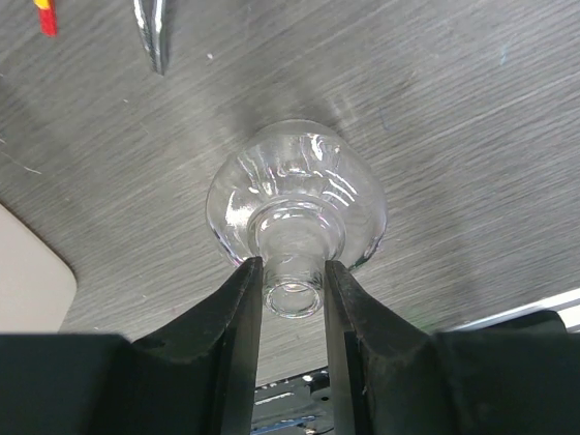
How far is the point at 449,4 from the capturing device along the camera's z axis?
167mm

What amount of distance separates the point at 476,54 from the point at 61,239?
0.250 meters

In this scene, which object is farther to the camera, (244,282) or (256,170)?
(256,170)

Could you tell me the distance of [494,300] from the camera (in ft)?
0.903

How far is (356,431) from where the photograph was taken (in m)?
0.067

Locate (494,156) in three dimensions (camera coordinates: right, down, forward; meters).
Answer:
(0.107, -0.032, 0.209)

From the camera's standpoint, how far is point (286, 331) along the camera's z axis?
30.0 cm

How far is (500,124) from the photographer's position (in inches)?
7.80

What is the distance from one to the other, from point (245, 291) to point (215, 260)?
15.5cm

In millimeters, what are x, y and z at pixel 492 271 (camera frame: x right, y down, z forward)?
(131, 35, 259)

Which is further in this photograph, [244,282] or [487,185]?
[487,185]

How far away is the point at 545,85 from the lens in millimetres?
186

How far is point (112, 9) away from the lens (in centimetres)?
17.2

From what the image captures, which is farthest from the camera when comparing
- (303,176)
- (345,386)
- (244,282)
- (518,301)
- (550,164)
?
(518,301)

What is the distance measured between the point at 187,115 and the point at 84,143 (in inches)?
2.29

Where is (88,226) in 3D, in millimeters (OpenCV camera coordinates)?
(-120, 5, 244)

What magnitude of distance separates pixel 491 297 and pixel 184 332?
0.253 meters

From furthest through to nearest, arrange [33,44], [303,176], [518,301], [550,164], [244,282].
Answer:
[518,301]
[550,164]
[33,44]
[303,176]
[244,282]

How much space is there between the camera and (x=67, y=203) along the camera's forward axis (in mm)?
234

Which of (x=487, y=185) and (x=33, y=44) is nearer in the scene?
(x=33, y=44)

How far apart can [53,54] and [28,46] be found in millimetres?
10

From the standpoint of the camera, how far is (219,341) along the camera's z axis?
0.075 metres

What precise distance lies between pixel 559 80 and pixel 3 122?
27.0 centimetres
